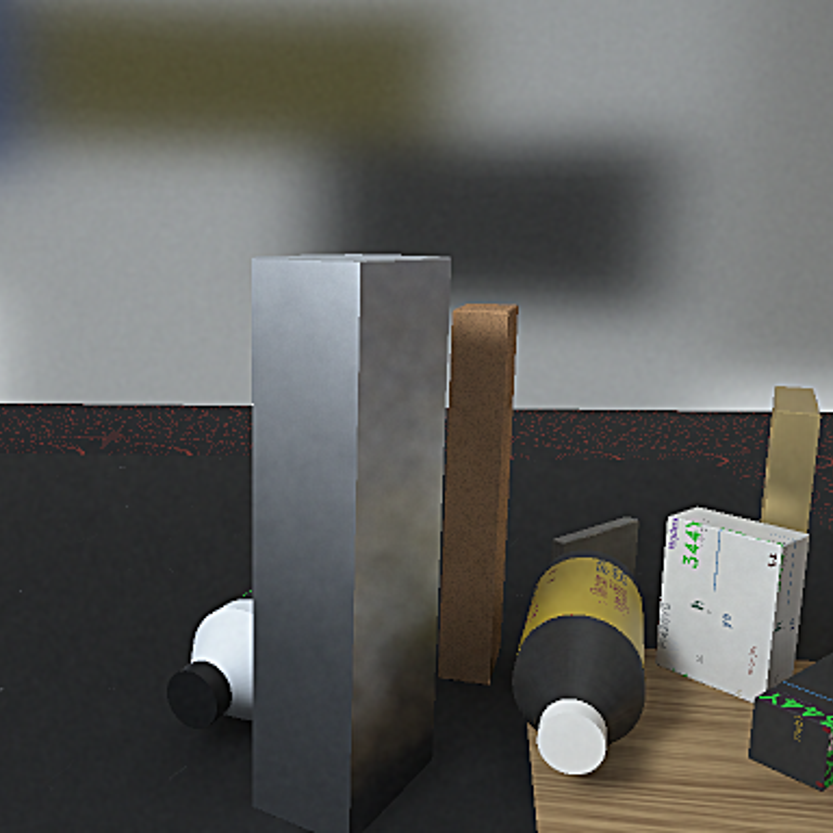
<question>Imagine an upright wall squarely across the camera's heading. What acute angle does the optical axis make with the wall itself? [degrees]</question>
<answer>79 deg</answer>
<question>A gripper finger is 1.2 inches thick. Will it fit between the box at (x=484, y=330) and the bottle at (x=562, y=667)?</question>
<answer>no</answer>
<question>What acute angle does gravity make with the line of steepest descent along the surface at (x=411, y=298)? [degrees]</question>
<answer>0 deg</answer>
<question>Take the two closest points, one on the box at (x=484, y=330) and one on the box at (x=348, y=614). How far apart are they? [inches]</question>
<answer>3.2 inches</answer>
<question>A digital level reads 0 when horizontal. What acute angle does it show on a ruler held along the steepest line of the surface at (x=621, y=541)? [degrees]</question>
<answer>90 deg</answer>
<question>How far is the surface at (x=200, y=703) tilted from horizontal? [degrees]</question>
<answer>90 deg</answer>
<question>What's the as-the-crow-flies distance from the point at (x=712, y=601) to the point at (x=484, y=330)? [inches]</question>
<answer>8.2 inches</answer>
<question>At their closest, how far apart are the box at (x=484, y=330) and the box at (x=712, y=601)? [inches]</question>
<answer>3.7 inches</answer>
